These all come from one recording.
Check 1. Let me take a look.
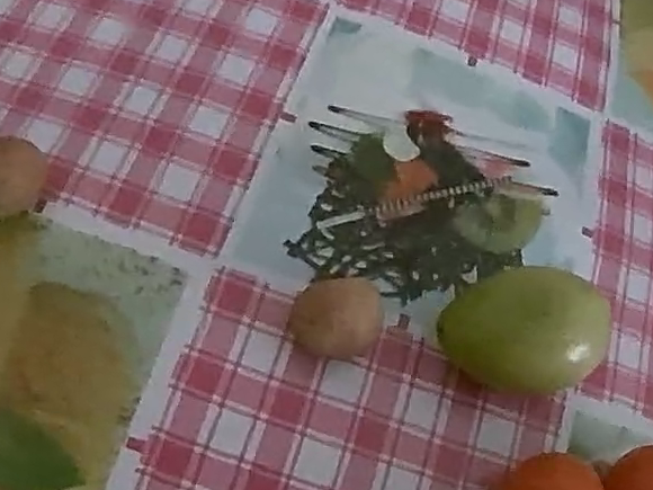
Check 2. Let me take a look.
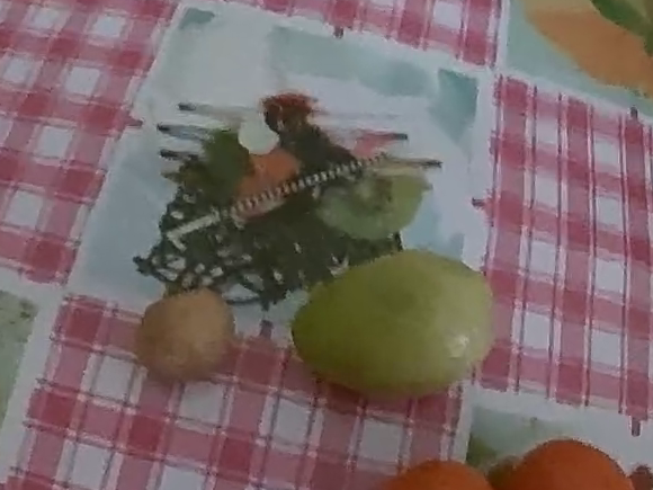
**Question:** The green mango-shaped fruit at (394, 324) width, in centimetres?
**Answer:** 4 cm

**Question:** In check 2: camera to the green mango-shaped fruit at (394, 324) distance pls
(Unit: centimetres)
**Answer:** 17 cm

